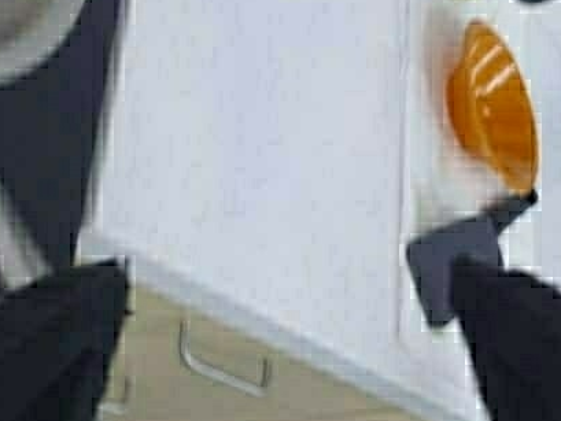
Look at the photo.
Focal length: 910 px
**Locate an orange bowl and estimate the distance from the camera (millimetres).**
(493,107), 968 mm

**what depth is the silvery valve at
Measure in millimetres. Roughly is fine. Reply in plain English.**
No silvery valve in view, so I can't say.

